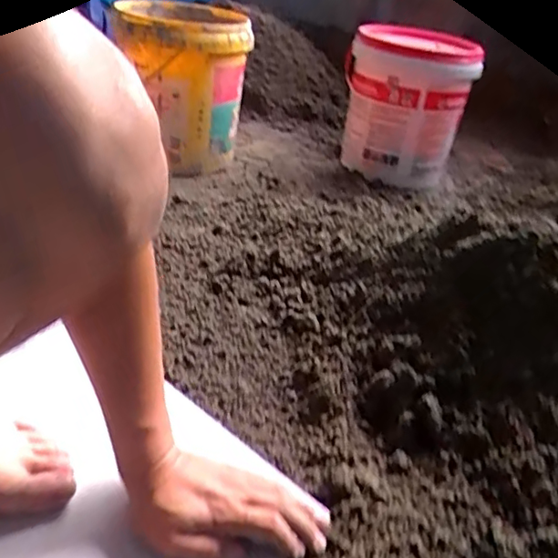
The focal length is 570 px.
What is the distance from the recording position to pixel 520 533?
52.1 centimetres

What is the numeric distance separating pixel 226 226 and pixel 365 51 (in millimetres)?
588

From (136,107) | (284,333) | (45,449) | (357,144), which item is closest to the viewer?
(136,107)

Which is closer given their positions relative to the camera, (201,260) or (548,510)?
(548,510)

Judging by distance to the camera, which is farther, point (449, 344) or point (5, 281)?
point (449, 344)

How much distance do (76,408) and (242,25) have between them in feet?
3.169

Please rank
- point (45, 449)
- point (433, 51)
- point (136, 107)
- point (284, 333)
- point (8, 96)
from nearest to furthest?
point (8, 96)
point (136, 107)
point (45, 449)
point (284, 333)
point (433, 51)

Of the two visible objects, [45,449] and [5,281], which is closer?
[5,281]

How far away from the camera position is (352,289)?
744 millimetres

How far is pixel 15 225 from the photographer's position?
0.248 meters

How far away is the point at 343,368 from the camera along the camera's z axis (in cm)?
64.7

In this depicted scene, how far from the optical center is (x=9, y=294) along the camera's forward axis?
0.272 metres

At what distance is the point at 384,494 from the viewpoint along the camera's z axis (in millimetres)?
525

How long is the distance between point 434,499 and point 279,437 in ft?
0.533

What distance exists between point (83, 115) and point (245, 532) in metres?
0.356

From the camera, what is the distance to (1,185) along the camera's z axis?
24.0cm

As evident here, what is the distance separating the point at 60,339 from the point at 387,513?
13.61 inches

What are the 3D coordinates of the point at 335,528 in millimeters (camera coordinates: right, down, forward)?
(50, 221, 506)

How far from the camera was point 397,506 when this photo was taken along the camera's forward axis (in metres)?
0.517

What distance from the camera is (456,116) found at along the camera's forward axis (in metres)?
1.409

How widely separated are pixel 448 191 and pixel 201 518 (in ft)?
3.706

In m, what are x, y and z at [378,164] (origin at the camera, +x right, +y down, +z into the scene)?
(0.240, -0.275, 1.373)

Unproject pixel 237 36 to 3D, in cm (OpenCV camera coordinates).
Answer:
(-8.8, -51.3, 120.7)
